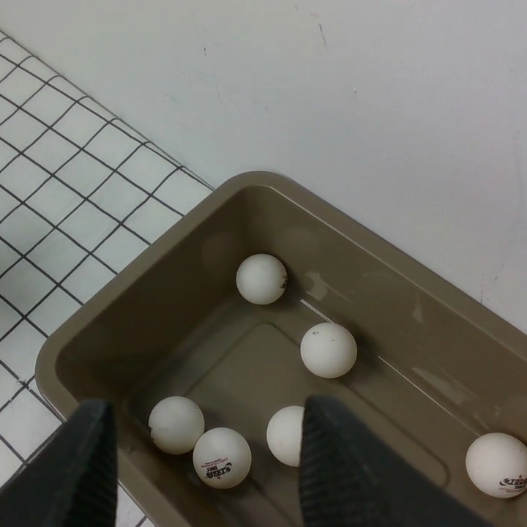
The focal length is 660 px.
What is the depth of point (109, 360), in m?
0.481
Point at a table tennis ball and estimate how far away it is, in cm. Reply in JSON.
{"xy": [223, 451], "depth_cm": 44.3}
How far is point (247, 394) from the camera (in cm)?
50.2
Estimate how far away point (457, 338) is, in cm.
42.3
